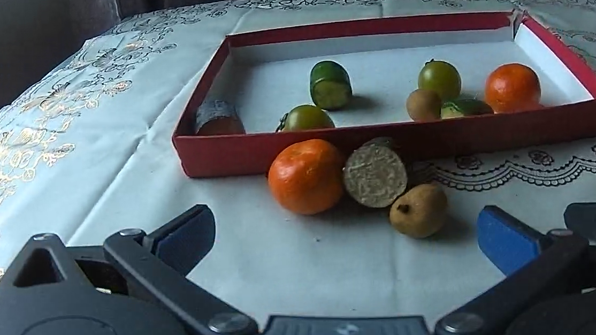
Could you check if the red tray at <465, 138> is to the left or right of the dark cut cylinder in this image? right
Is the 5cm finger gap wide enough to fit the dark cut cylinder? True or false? true
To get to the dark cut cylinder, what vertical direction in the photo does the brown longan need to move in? down
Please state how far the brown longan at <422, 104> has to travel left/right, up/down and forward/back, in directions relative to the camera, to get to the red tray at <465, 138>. 2.2cm to the right / 2.3cm down / 3.4cm back
